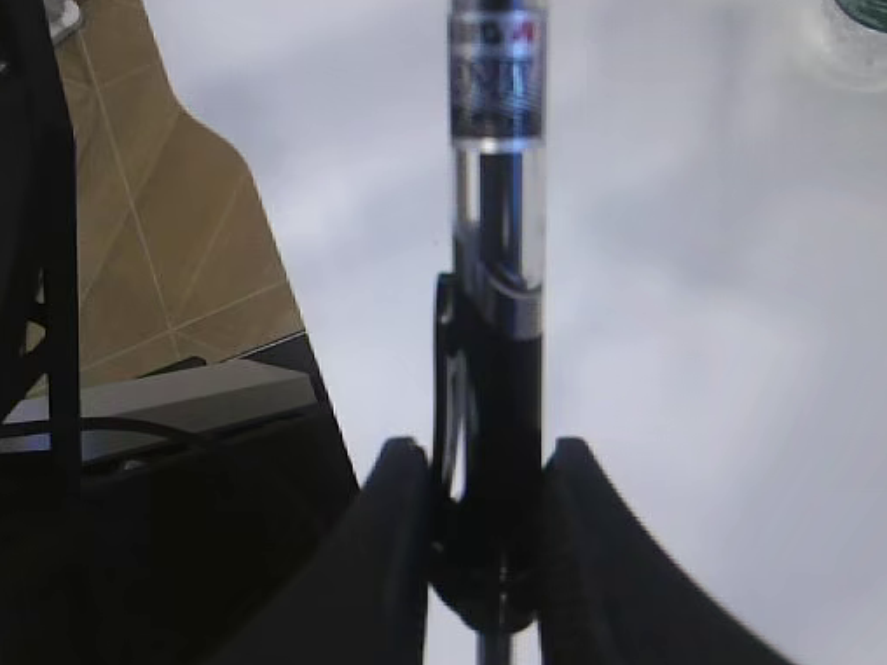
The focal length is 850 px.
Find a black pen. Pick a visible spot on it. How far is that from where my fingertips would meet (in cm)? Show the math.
Where the fingertips would meet: pixel (480, 462), depth ≈ 12.1 cm
Black pen: pixel (501, 159), depth ≈ 9.5 cm
Forward = object depth − fingertip depth = 9.5 − 12.1 = -2.6 cm
Right of the fingertips ≈ 0.3 cm
Down from the fingertips ≈ -3.9 cm
Distance = √(forward² + right² + down²) = √((-2.6)² + 0.3² + (-3.9)²) = 4.7 cm
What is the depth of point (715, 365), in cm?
38.0
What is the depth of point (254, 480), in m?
0.712
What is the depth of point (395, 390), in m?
0.402
